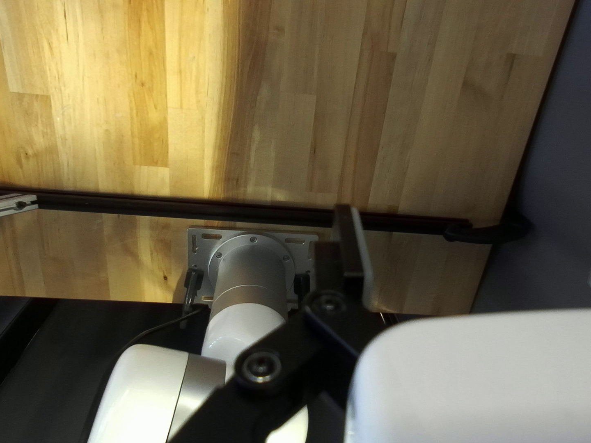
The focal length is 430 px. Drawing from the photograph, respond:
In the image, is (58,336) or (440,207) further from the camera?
(58,336)

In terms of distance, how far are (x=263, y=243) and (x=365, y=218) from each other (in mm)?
149

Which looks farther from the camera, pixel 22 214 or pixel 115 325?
pixel 115 325

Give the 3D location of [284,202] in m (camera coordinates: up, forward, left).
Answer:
(0.026, 0.607, 0.016)

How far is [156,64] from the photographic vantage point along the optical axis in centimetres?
52.1

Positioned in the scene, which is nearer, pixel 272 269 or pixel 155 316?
pixel 272 269

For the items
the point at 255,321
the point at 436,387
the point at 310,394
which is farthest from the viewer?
the point at 255,321

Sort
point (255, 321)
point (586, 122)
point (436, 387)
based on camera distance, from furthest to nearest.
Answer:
point (586, 122)
point (255, 321)
point (436, 387)

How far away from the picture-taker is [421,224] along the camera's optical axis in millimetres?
622

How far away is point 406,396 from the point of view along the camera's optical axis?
6.5cm

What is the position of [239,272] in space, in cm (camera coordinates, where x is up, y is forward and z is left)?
(-6.2, 52.0, 6.7)

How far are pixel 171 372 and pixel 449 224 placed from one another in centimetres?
43.4

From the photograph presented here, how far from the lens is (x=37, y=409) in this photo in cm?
78.3

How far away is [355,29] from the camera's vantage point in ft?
1.707

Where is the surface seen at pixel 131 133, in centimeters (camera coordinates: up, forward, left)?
(11.3, 55.3, 20.9)

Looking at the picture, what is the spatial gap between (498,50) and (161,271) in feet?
1.776

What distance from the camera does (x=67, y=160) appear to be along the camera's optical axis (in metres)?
0.561

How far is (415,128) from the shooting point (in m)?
0.576

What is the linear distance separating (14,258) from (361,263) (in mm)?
657

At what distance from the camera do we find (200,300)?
652 mm

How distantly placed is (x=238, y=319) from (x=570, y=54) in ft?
1.671

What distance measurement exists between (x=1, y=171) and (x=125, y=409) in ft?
1.299

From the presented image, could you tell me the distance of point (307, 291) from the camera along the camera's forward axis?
0.640 metres
